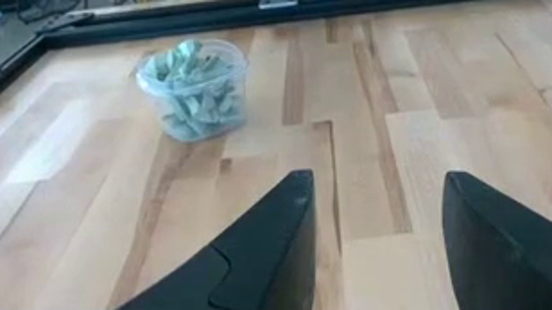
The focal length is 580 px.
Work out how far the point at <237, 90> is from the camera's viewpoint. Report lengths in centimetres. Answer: 52.3 centimetres
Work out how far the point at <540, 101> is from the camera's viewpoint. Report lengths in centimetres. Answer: 50.3 centimetres
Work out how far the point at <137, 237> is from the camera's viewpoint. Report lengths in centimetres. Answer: 42.7 centimetres
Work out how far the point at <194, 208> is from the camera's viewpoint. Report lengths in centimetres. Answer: 44.4 centimetres
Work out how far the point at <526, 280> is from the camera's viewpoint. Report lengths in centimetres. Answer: 7.0 centimetres
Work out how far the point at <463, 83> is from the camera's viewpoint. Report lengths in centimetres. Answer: 54.9 centimetres
